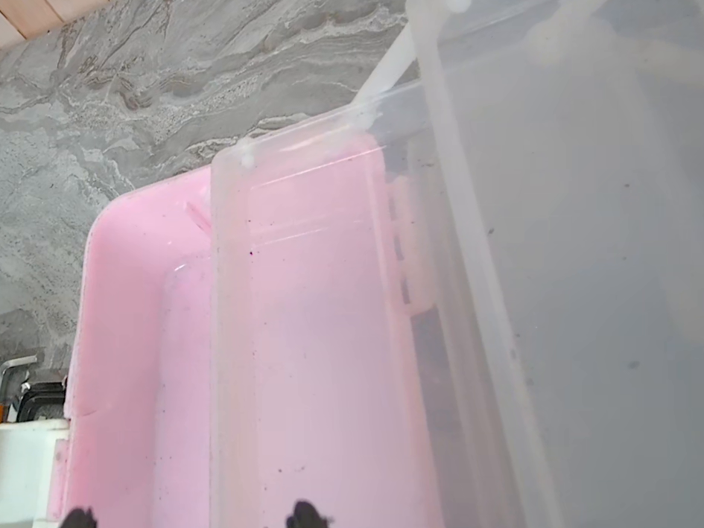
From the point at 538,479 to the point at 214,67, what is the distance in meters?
0.340

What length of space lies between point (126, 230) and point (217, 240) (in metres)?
0.097

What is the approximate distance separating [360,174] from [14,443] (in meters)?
0.200

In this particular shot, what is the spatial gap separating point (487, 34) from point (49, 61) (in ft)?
1.520

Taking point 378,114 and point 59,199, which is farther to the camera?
point 59,199

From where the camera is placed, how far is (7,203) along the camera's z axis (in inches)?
15.07

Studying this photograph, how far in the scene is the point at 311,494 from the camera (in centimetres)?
16.9

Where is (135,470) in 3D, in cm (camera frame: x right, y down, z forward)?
(-11.0, 10.2, 24.2)

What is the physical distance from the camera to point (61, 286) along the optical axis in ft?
1.079

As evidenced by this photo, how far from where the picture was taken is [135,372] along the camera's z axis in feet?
0.844

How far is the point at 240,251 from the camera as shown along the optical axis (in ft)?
0.652

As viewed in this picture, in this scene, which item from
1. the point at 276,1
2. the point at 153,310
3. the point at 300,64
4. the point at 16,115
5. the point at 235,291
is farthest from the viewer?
the point at 16,115

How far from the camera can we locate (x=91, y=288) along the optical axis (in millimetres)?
234

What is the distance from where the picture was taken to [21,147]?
0.409 m

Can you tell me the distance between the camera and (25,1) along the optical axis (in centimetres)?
47.6

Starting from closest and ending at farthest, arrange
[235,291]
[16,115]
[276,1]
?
1. [235,291]
2. [276,1]
3. [16,115]

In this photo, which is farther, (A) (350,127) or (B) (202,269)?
(B) (202,269)

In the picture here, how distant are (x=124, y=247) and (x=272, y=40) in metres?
0.188

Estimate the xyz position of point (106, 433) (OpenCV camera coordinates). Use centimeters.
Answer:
(-11.8, 7.9, 22.3)

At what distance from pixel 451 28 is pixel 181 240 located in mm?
180

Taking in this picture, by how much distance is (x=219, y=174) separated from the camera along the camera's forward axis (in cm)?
20.1

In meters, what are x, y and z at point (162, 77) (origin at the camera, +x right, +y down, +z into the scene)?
(-0.152, -0.144, 0.382)

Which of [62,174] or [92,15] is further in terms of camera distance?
[92,15]
